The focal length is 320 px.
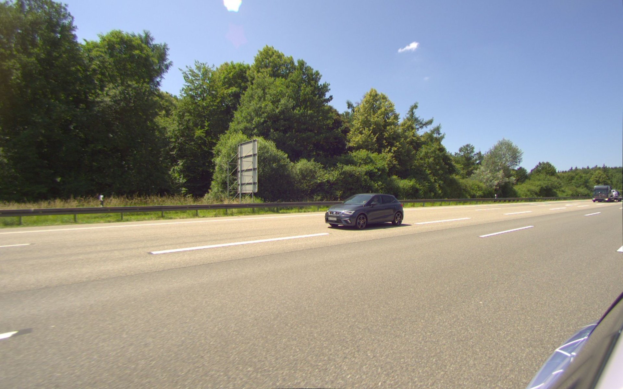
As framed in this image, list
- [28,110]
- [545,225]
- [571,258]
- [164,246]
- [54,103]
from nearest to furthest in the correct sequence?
[571,258] → [164,246] → [545,225] → [54,103] → [28,110]

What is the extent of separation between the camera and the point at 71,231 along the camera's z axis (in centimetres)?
1219

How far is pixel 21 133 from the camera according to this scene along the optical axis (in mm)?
23938

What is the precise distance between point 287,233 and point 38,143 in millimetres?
28235

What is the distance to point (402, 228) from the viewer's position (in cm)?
1339

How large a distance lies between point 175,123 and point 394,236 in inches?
1621

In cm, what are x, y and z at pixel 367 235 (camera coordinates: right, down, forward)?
(208, 147, 1108)

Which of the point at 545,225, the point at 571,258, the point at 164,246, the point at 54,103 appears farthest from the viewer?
the point at 54,103

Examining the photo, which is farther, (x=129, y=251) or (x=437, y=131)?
(x=437, y=131)

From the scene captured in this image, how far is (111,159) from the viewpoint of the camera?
2899cm

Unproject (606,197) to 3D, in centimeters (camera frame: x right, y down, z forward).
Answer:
(5330, 112, 5746)

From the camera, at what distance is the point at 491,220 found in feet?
56.2

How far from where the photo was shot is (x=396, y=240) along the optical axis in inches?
395

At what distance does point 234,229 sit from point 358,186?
83.4 ft

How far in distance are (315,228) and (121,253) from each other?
7.31 m

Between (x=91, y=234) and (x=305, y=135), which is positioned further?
(x=305, y=135)

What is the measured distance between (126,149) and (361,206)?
27.2 m

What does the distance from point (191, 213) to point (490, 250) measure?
16.2 metres

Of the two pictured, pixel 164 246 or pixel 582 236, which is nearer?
pixel 164 246

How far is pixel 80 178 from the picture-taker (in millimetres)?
27449

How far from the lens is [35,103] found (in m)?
28.0

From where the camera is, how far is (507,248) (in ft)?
28.1

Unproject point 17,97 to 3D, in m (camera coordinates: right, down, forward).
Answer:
(-22.02, -6.84, 24.49)
